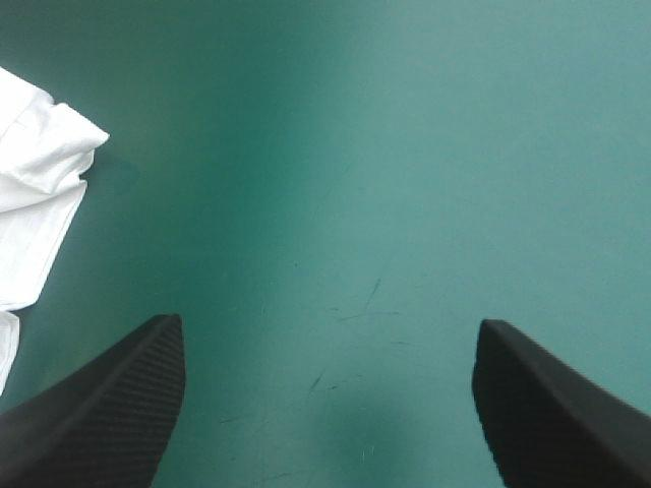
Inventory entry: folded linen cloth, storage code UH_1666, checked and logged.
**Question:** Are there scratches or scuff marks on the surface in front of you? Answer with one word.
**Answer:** Yes

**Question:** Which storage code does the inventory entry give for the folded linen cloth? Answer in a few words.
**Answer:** UH_1666

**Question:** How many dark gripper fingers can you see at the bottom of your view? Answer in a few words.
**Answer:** Two gripper fingers

**Question:** For the next grasp on the spot at [36, 163], shift left or shift right?
**Answer:** left

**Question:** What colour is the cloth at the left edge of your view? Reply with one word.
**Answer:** White

